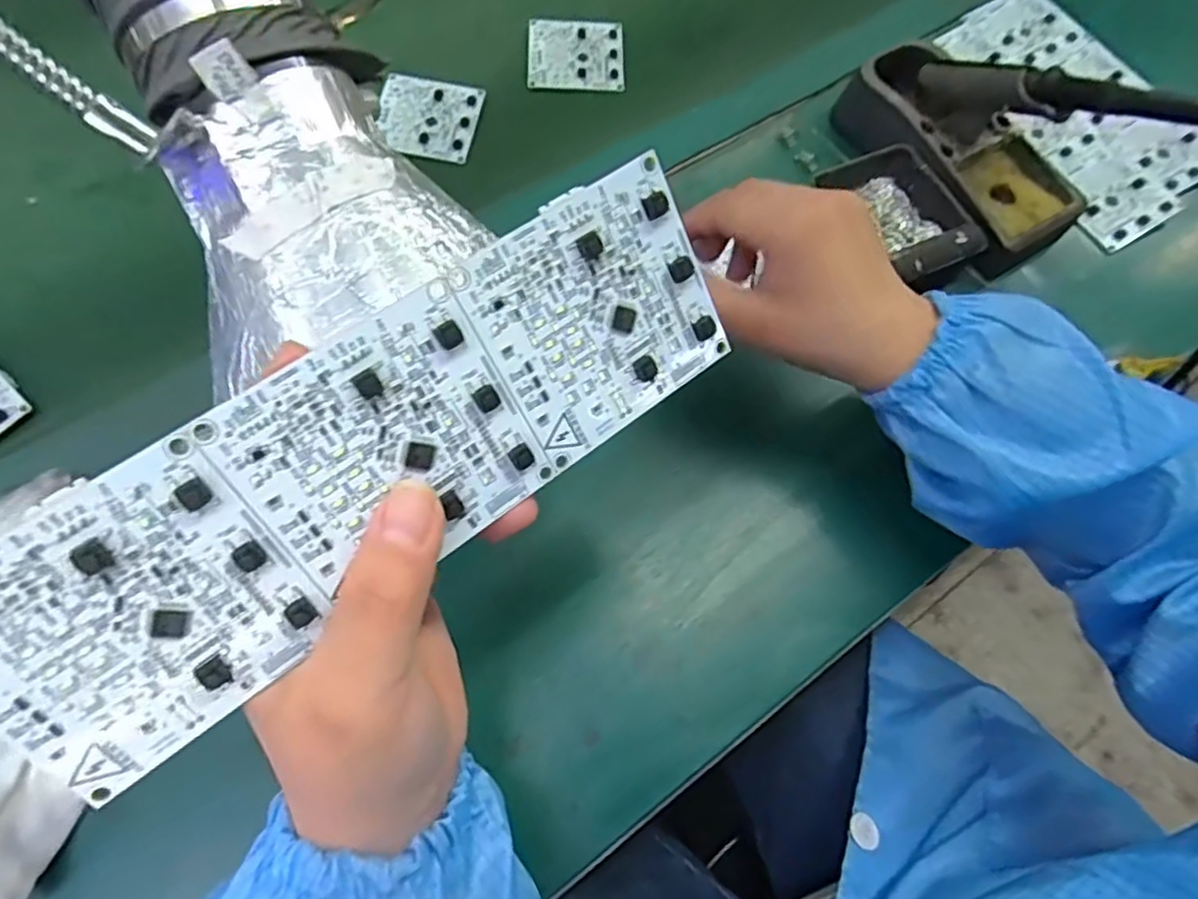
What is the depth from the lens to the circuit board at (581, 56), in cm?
51.9
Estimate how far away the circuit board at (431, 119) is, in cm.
48.5
